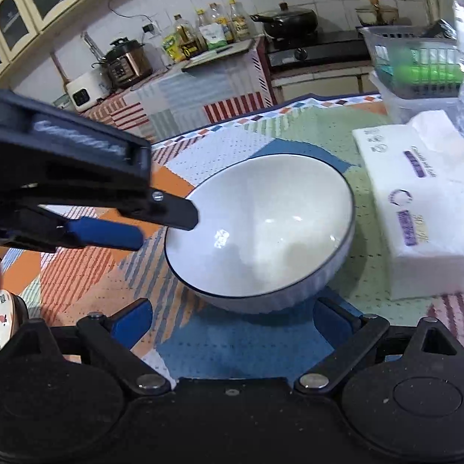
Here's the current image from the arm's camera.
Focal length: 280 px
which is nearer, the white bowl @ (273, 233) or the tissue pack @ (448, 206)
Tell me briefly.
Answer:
It looks like the tissue pack is nearer.
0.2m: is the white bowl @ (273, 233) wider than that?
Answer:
No
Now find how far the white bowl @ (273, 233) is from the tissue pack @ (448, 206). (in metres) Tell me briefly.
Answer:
I'd say 0.117m.
